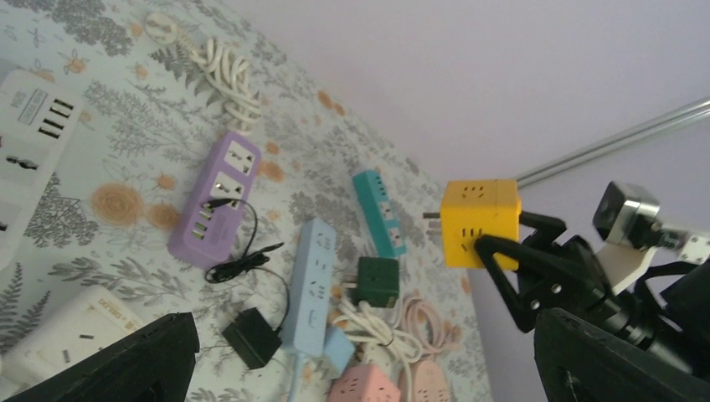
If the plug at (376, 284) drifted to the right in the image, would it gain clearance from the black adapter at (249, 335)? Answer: yes
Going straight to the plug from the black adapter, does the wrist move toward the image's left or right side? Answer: right
